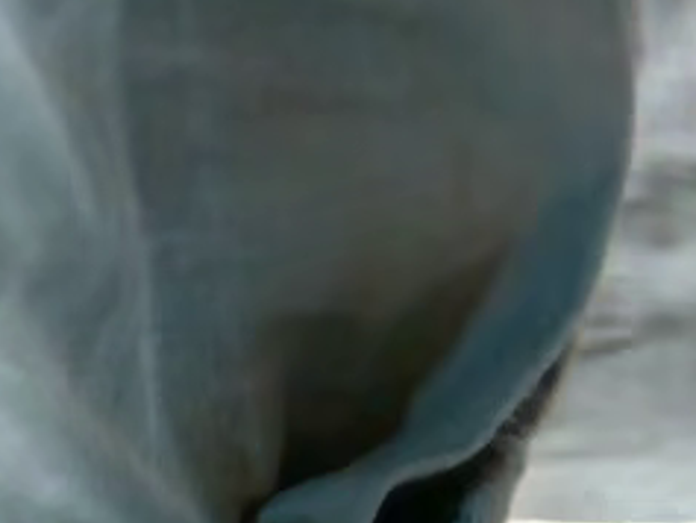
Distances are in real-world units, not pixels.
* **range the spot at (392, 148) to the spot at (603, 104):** 5 centimeters.
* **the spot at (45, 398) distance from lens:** 27 centimeters.
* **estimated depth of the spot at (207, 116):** 24 centimeters.
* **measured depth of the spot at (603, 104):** 22 centimeters.
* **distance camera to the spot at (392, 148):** 23 centimeters.
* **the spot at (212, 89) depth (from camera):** 24 centimeters.
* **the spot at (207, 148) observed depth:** 24 centimeters.
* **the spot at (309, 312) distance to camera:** 24 centimeters.
